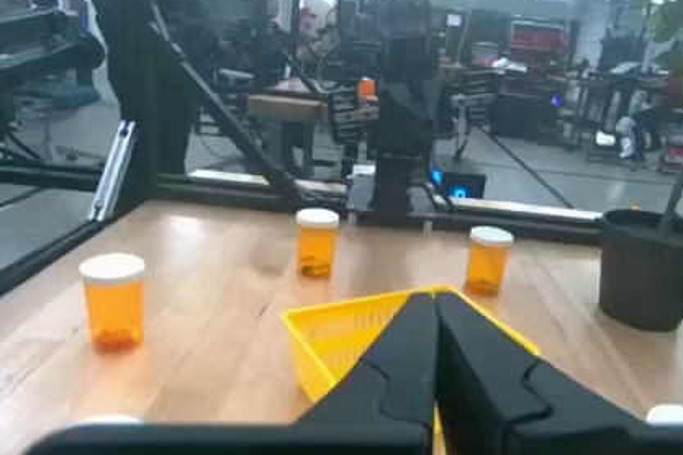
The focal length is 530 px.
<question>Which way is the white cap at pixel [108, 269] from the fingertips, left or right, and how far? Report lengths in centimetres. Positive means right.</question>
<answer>-21.4</answer>
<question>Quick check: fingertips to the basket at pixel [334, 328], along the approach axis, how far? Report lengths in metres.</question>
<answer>0.256</answer>
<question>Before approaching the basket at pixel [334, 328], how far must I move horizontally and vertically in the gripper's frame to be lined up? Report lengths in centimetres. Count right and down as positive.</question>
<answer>-4.3, 14.5</answer>
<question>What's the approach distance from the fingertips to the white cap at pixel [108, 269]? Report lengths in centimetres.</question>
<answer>27.2</answer>
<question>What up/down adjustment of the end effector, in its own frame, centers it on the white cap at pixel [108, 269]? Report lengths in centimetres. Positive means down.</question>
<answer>10.4</answer>
